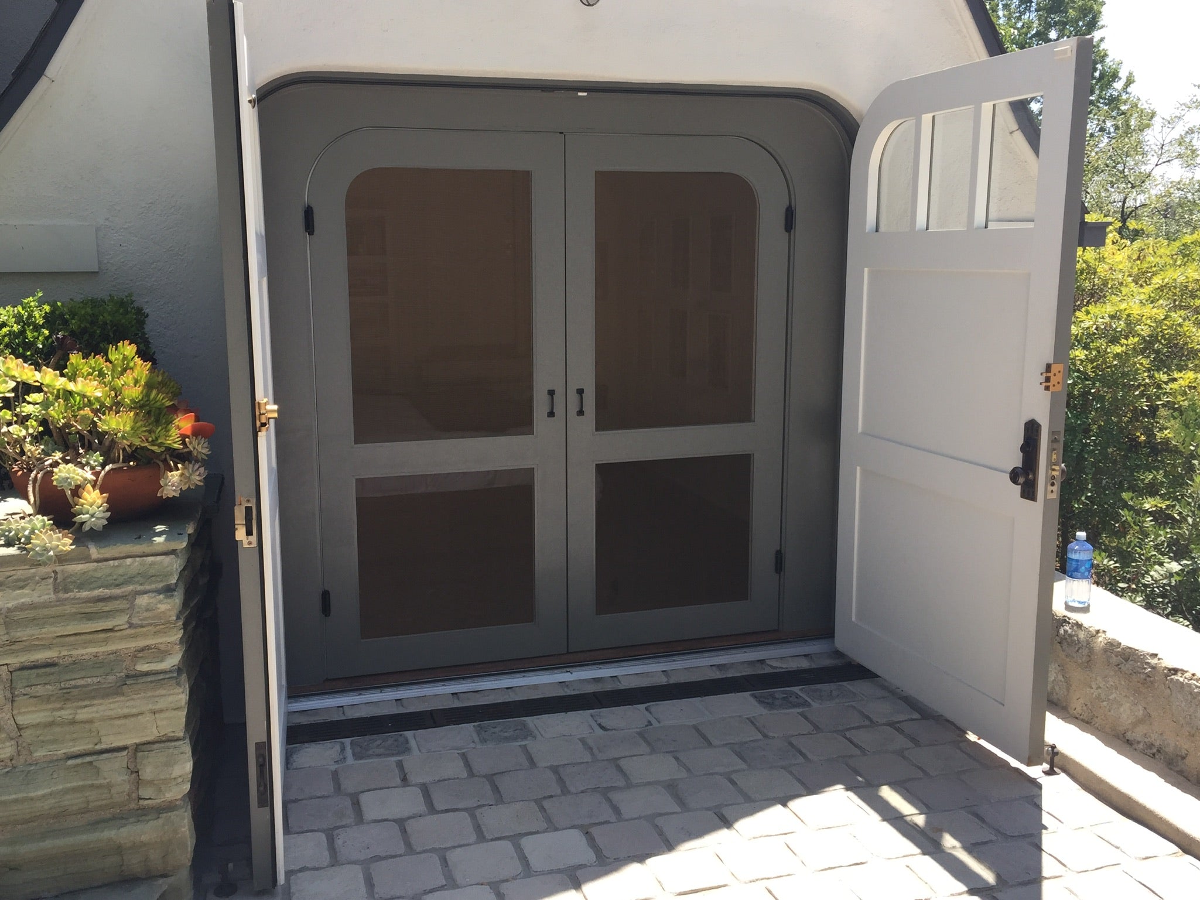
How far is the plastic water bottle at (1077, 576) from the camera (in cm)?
403.5
